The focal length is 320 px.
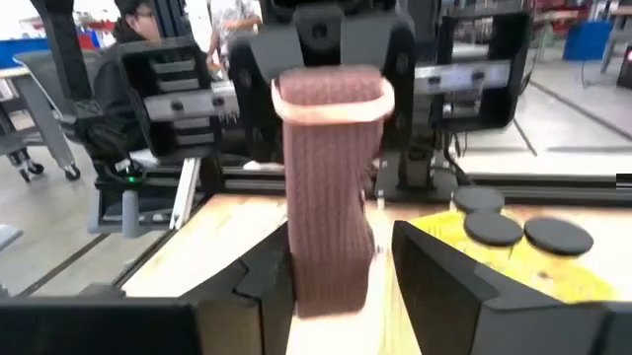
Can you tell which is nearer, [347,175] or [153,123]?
[347,175]

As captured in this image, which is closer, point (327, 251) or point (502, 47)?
point (327, 251)

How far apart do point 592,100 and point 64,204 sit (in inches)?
200.58

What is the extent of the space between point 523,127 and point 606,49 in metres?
2.739

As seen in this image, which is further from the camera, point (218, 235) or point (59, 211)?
point (59, 211)

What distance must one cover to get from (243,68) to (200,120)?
4.7 centimetres

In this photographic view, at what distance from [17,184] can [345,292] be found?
156.08 inches

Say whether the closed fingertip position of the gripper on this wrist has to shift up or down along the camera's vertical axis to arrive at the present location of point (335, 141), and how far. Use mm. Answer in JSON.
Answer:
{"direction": "up", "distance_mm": 28}

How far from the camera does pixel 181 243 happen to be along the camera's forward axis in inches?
18.61

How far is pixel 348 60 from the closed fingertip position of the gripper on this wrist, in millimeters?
65

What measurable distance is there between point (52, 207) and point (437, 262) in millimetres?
3157

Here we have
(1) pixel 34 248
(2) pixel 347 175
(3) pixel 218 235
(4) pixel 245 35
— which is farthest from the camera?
(1) pixel 34 248

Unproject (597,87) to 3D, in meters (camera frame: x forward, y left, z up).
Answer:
(3.786, -3.325, 1.107)

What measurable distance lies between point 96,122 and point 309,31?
64.7 cm

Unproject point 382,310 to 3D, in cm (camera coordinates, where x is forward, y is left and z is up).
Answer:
(33.2, -6.7, -13.5)

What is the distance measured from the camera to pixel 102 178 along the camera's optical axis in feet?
2.147

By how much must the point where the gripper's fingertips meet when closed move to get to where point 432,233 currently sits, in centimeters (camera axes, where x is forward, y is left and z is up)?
(26.2, -12.1, -4.3)

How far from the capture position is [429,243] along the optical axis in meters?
0.086

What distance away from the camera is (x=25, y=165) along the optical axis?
2893 mm

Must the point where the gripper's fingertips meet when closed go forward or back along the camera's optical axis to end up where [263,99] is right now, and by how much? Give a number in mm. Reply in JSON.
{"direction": "forward", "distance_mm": 19}

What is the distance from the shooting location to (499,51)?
0.141 m

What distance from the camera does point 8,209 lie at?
250.7 cm

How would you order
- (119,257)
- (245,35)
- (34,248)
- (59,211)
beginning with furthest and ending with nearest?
(59,211)
(34,248)
(119,257)
(245,35)

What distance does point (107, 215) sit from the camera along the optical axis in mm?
1243

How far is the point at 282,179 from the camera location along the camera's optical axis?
588 millimetres

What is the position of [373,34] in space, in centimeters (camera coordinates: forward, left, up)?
(12.1, -2.1, 5.5)

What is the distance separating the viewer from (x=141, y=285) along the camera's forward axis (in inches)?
15.78
